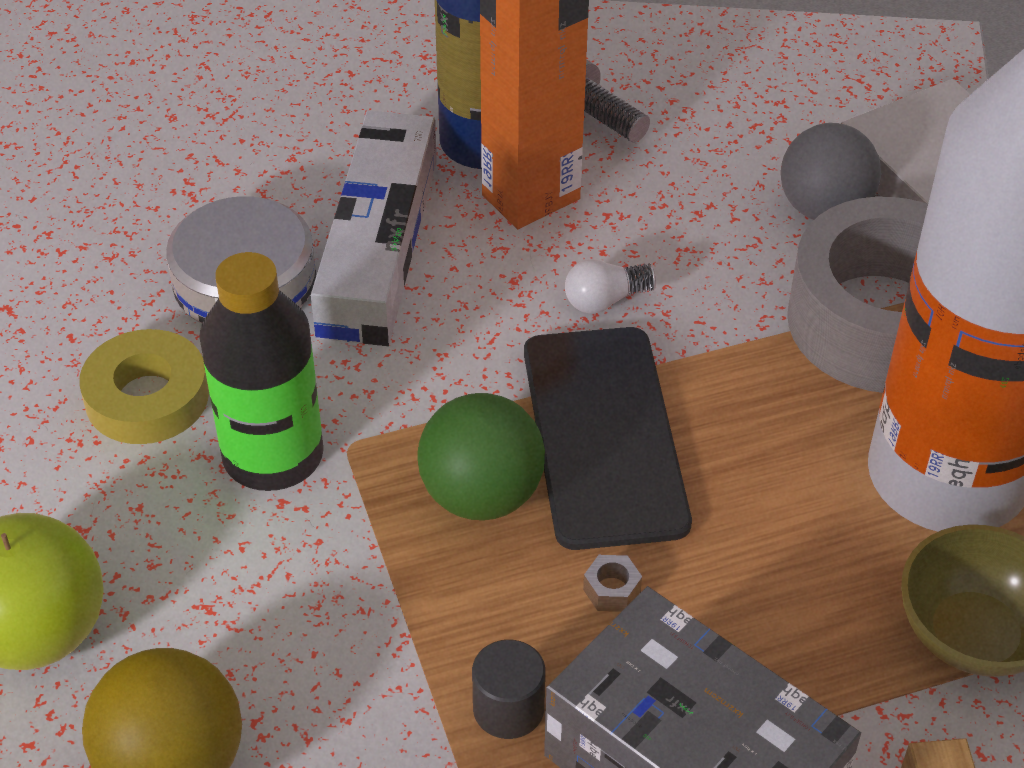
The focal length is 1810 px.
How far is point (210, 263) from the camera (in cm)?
104.0
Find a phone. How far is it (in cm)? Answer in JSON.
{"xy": [605, 439], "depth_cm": 98.7}
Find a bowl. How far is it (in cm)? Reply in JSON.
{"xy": [969, 598], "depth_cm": 92.3}
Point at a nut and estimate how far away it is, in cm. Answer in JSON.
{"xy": [612, 570], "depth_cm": 93.1}
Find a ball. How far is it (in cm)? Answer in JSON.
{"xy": [481, 456], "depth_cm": 91.3}
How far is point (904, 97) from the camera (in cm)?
115.1
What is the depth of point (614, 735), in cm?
80.3
